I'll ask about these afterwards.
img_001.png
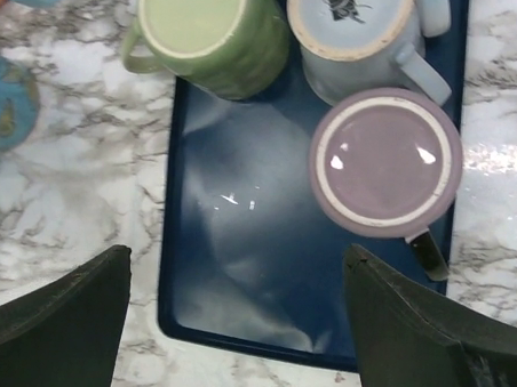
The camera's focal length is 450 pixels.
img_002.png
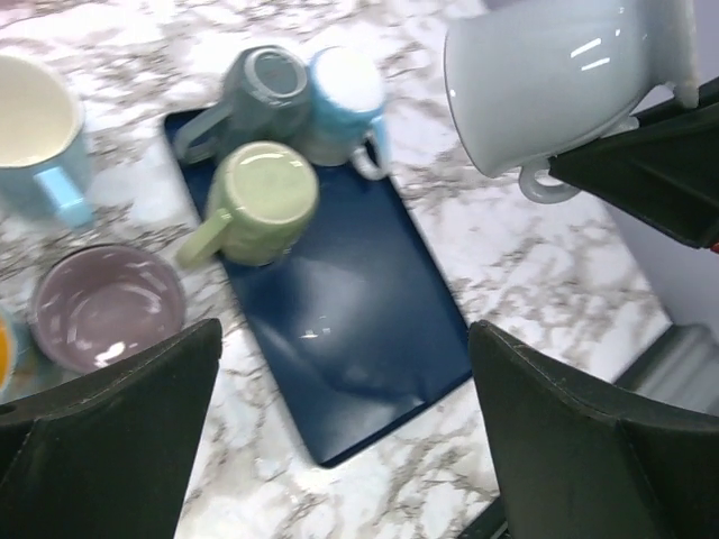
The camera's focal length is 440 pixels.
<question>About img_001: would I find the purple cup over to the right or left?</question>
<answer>right</answer>
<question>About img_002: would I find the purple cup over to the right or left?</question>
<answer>left</answer>
